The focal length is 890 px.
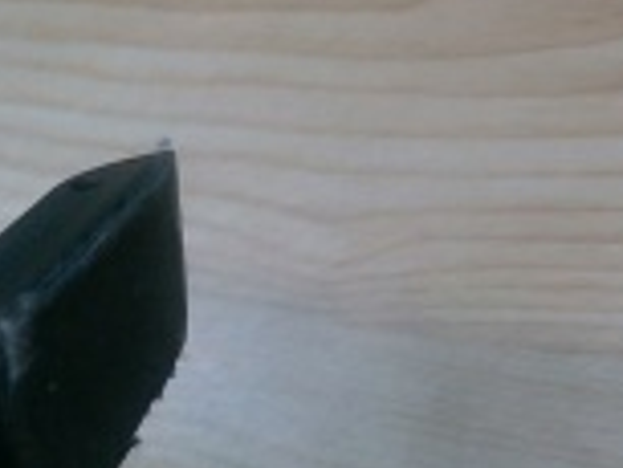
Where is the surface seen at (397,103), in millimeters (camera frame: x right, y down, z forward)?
(16, -24, 164)

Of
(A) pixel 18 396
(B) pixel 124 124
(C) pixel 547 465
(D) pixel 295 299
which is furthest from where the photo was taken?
(B) pixel 124 124

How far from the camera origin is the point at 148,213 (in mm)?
89

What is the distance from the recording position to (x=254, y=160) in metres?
0.161

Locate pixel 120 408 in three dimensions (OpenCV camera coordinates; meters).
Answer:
(-0.017, 0.016, 0.085)

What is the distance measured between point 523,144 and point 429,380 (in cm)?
4.8

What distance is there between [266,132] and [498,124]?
4.3 cm

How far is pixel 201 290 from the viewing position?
0.146 metres

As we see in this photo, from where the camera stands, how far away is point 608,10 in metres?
0.172

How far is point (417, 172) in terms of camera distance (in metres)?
0.154

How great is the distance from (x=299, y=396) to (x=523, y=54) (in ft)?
0.263

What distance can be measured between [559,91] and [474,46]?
0.067ft

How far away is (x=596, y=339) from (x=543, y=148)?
3.9 cm

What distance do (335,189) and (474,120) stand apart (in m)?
0.029

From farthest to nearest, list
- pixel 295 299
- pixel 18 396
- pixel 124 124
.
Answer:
pixel 124 124
pixel 295 299
pixel 18 396

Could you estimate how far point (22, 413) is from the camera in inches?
2.72

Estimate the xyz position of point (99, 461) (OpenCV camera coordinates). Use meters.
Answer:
(-0.018, 0.020, 0.081)

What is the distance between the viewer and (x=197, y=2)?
0.623ft

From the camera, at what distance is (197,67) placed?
178 millimetres

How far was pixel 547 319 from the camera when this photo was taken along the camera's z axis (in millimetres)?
133

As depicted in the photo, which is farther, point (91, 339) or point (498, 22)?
point (498, 22)

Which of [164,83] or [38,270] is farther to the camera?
[164,83]

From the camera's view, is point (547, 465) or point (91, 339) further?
point (547, 465)
